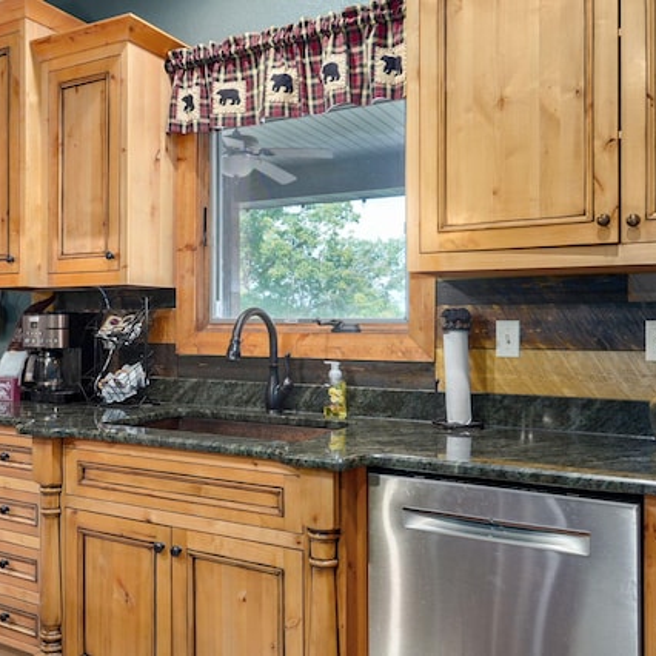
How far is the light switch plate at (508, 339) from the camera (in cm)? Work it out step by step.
Opposite edges: (508, 319), (508, 358)
Actual size ≈ 11.9 cm
Size in the image = 358 - 319 = 39 px
Focal length ≈ 770 px
Depth = focal length × actual size / size in the image = 770 × 11.9 / 39 = 234.9 cm
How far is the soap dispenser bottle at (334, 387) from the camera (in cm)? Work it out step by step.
Opposite edges: (335, 360), (335, 419)
Actual size ≈ 20.2 cm
Size in the image = 419 - 360 = 59 px
Depth = focal length × actual size / size in the image = 770 × 20.2 / 59 = 263.6 cm
